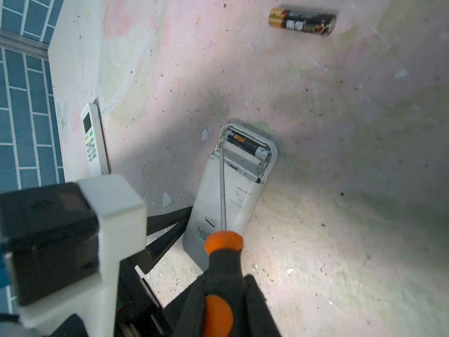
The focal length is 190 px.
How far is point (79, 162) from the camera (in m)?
0.45
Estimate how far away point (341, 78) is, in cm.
12.0
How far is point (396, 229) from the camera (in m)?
0.11
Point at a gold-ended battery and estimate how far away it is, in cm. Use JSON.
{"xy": [305, 21], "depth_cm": 12.3}
